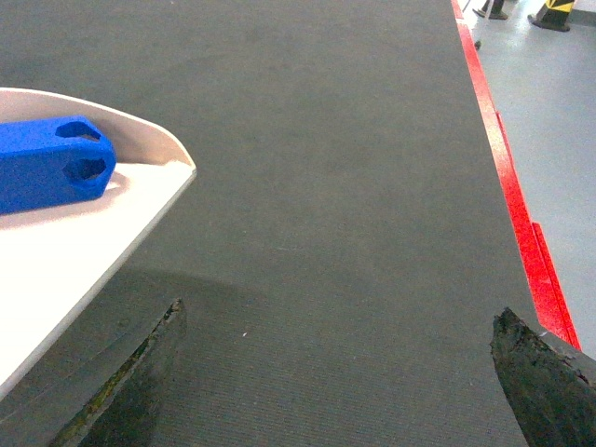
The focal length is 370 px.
Where does the red edge strip located at (549, 303) sit laterally compared with the fingertips?
=> right 9.6 in
How far should the end effector advance along its axis to be level with the red edge strip located at (549, 303)?
=> about 8.9 in
